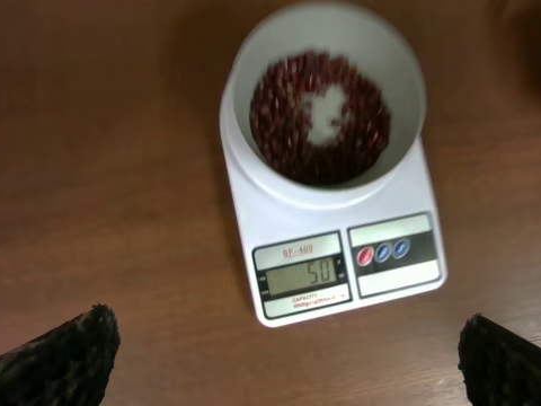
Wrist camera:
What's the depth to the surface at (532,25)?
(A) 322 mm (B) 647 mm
(A)
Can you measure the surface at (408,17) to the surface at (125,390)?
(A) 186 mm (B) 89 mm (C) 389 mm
(C)
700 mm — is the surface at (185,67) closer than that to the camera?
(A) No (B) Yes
(B)
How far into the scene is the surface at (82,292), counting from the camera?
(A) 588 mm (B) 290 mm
(B)
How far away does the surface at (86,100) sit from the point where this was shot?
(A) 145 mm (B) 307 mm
(B)
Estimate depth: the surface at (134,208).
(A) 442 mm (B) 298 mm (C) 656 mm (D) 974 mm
(B)
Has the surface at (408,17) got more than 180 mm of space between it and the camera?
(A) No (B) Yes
(B)
